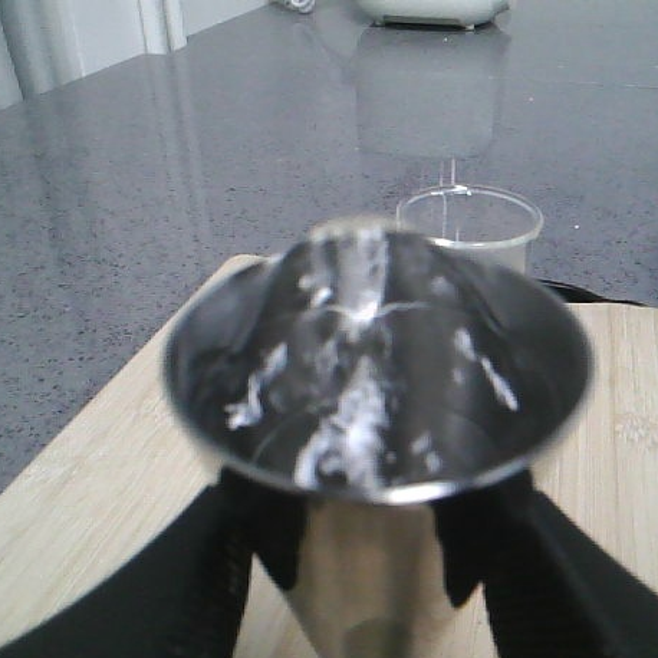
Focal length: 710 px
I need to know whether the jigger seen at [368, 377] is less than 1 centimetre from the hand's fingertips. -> nope
